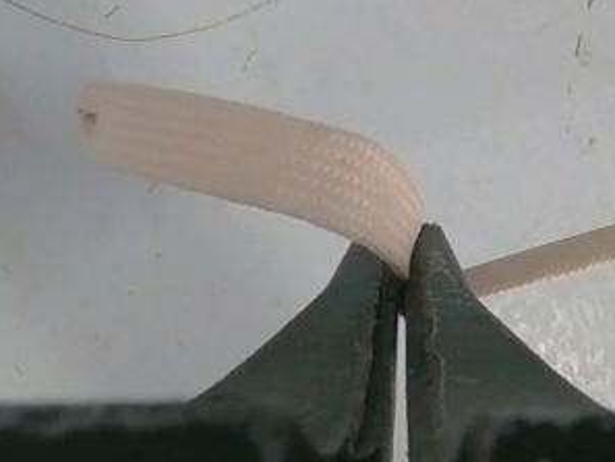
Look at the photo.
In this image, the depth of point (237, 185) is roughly 0.109 metres.
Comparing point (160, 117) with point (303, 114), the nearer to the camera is point (160, 117).
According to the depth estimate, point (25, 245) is 0.207 metres from the camera.
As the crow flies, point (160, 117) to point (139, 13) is 0.076 metres.
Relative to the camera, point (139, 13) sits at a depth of 0.181 metres.
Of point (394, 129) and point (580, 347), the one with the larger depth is point (580, 347).
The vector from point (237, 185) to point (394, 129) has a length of 0.096 metres.
